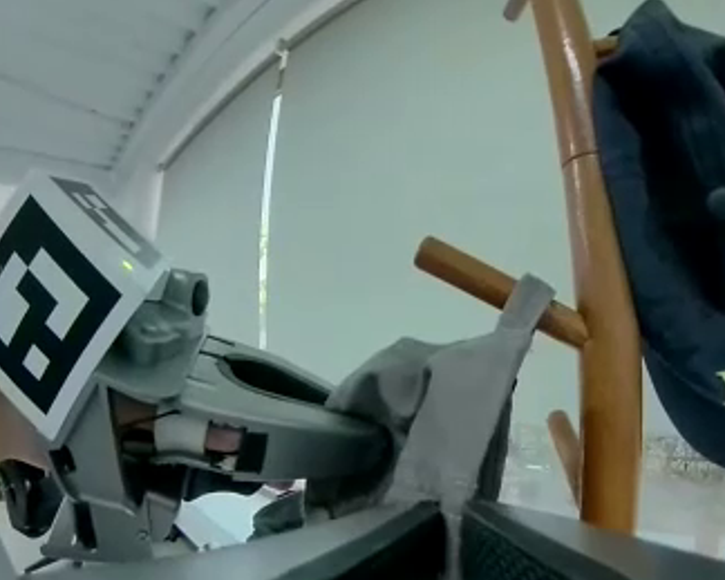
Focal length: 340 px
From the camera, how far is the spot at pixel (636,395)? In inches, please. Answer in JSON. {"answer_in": 4.7}
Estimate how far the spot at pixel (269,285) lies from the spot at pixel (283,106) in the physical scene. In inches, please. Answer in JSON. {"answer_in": 33.8}
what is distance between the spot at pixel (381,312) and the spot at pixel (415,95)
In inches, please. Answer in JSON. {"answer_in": 27.2}
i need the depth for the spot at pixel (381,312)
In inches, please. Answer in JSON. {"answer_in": 39.2}
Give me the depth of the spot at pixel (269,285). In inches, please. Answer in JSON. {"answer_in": 56.7}
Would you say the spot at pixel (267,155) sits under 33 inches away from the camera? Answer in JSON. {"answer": false}
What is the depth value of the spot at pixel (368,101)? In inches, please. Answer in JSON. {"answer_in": 45.8}
